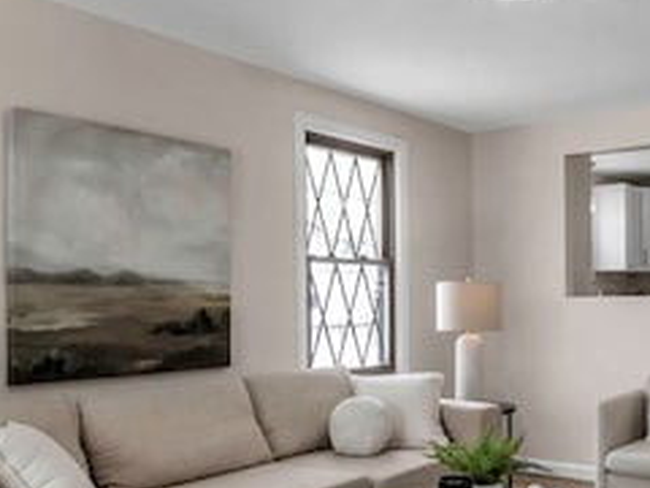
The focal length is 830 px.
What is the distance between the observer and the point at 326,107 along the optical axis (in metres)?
4.86

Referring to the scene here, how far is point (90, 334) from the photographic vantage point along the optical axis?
3613mm

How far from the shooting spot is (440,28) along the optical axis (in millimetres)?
3798

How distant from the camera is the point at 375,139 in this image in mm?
5197

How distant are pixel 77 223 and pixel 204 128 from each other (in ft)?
2.89

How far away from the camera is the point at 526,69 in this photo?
4.40m

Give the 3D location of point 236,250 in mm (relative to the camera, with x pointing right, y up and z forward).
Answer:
(-424, -47, 4285)

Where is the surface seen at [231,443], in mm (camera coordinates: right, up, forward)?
(-388, -865, 3563)

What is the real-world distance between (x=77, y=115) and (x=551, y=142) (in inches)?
128

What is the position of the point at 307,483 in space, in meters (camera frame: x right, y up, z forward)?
(-0.06, -0.95, 3.22)

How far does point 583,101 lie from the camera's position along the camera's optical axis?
16.6 ft

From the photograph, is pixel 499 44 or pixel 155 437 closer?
pixel 155 437

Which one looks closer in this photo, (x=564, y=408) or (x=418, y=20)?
(x=418, y=20)

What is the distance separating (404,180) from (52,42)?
2427 millimetres

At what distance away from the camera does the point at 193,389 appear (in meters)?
3.67

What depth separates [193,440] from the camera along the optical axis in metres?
3.44

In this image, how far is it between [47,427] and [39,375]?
38cm

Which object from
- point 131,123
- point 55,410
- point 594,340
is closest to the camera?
point 55,410

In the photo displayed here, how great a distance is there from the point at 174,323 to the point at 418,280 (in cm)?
200

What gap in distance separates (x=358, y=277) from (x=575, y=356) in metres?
1.61

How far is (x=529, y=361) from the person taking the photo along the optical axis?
5.65 metres

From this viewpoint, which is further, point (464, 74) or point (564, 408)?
point (564, 408)

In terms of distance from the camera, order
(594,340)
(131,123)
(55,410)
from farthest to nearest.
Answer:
(594,340) → (131,123) → (55,410)
